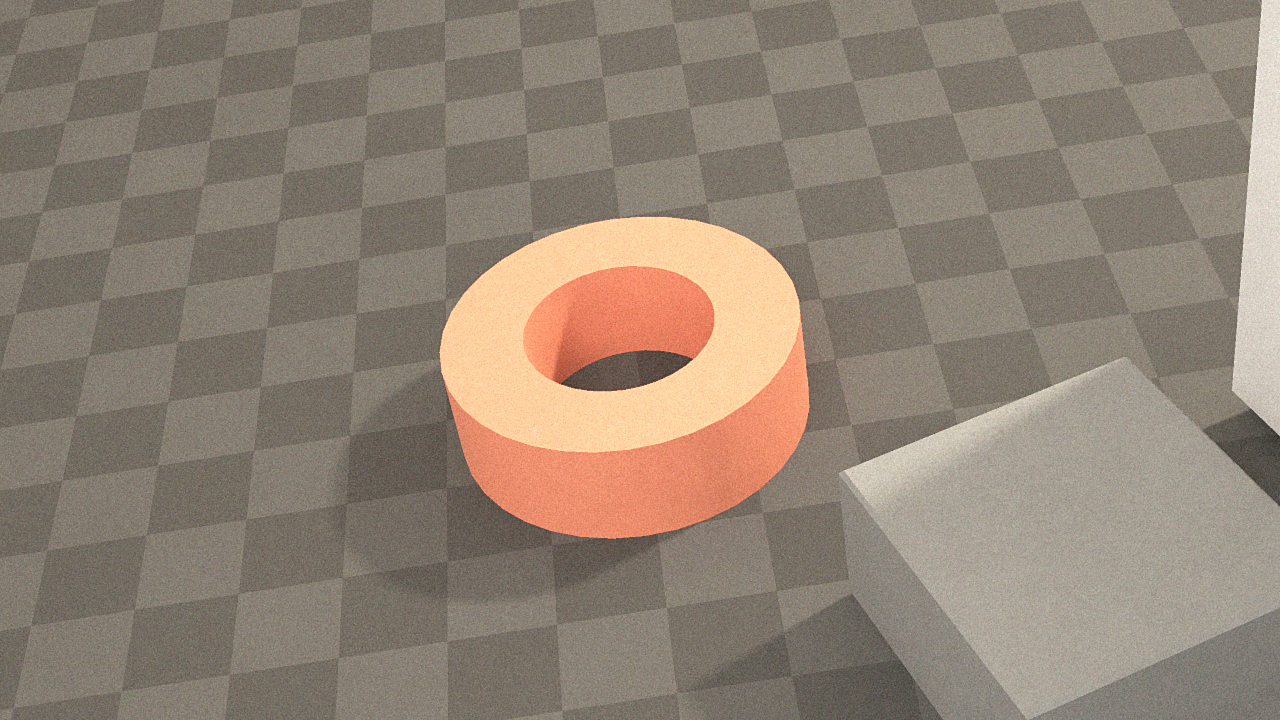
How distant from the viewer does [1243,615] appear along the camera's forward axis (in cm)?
25.0

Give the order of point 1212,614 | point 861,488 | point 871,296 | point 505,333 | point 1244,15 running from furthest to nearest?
1. point 1244,15
2. point 871,296
3. point 505,333
4. point 861,488
5. point 1212,614

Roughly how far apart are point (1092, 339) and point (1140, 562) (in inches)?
3.16

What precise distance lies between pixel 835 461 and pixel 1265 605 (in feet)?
0.278

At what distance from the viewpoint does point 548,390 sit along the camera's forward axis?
1.027 feet

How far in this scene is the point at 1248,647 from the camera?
0.831ft

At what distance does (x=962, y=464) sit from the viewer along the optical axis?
0.277 m

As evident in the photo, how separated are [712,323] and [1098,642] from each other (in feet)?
0.331

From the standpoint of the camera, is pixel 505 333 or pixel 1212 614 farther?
pixel 505 333

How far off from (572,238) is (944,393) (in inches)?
2.75

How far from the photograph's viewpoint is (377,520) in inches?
12.73

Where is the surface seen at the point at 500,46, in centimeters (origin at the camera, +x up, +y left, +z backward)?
(6.9, 3.1, -43.2)

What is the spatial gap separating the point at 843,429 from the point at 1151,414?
6.0cm

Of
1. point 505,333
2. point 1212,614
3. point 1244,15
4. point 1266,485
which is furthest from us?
point 1244,15

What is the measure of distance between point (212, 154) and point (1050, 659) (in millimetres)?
234

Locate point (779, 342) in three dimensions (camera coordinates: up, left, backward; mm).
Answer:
(3, -22, -314)

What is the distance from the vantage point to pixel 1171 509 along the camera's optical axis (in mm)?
265

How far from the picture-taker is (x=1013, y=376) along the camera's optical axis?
0.329 metres

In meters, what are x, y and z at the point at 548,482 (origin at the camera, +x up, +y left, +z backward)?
(-0.019, 0.014, -0.308)

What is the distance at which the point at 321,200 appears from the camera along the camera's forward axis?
1.301 ft

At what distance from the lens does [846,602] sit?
0.296 m

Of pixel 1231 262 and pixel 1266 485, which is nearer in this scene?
pixel 1266 485
